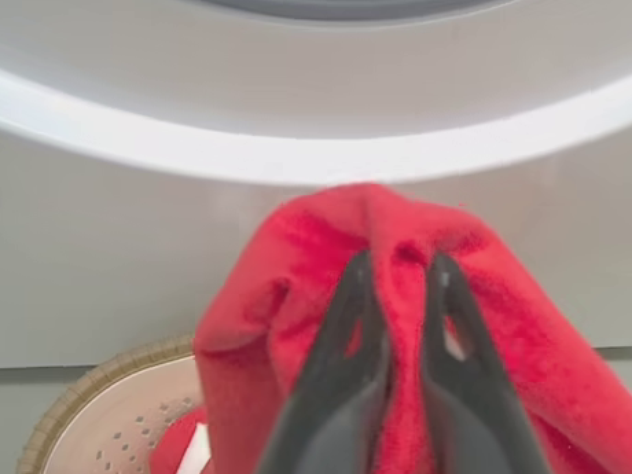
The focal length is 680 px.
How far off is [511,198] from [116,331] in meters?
0.238

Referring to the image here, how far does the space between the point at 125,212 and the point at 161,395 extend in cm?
9.7

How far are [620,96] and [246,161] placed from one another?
0.161 metres

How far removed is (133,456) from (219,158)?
0.169 meters

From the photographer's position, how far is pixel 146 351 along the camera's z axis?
33.3cm

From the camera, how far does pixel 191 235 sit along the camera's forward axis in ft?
1.082

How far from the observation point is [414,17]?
246 millimetres

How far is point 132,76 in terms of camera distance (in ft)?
0.891

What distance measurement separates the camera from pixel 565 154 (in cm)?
28.5

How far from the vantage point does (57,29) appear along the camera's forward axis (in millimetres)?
253

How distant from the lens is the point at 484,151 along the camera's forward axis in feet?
0.950

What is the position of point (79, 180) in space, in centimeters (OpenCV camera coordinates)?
(-9.7, -2.3, 29.4)

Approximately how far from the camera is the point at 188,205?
31.0cm

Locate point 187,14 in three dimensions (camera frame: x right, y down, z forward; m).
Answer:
(-0.047, -0.080, 0.249)

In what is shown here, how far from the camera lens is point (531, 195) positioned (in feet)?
1.026

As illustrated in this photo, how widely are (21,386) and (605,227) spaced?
376 mm

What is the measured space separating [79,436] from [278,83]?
180 millimetres

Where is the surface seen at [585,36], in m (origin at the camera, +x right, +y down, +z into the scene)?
(0.106, -0.078, 0.252)
